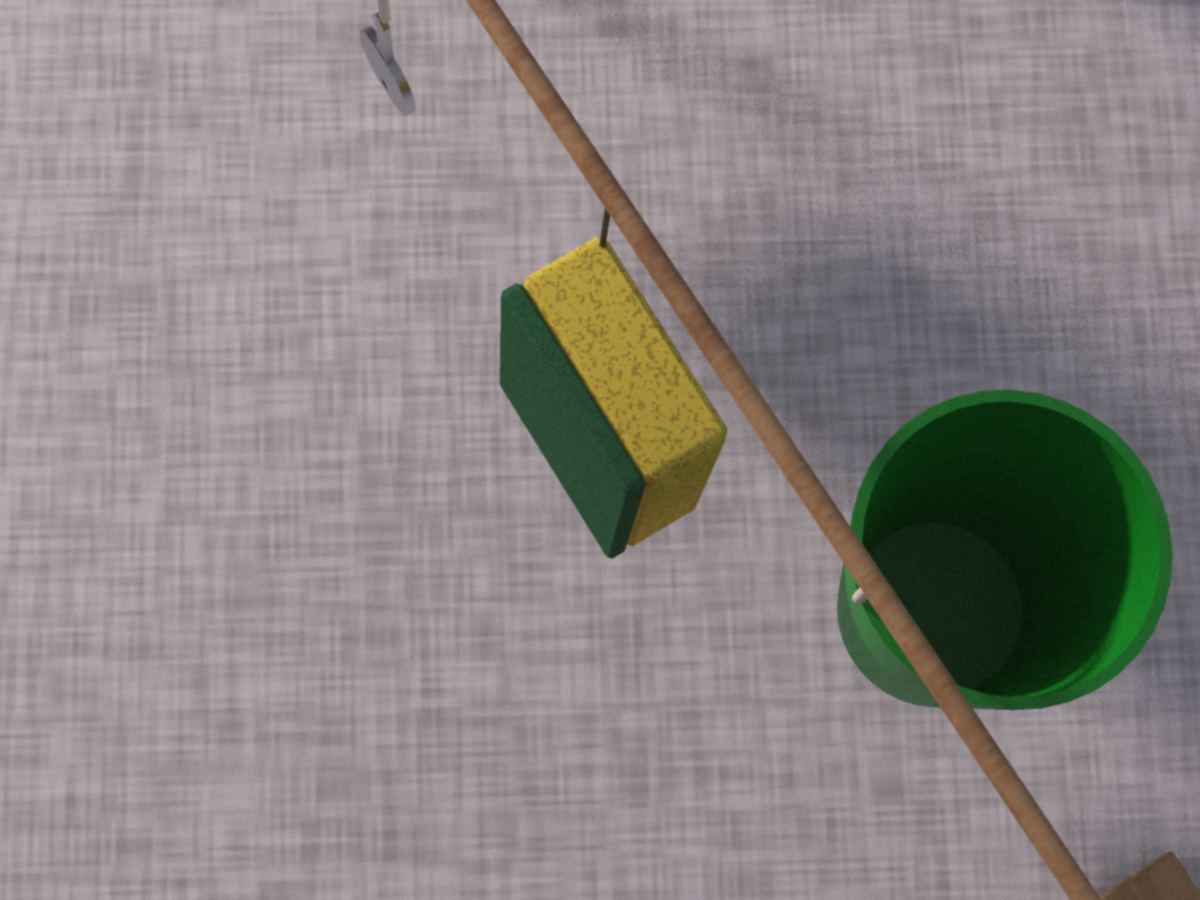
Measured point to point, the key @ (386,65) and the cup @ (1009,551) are 236 mm apart.
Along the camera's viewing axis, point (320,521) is 752 mm out.
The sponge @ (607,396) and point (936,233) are 241 mm apart.
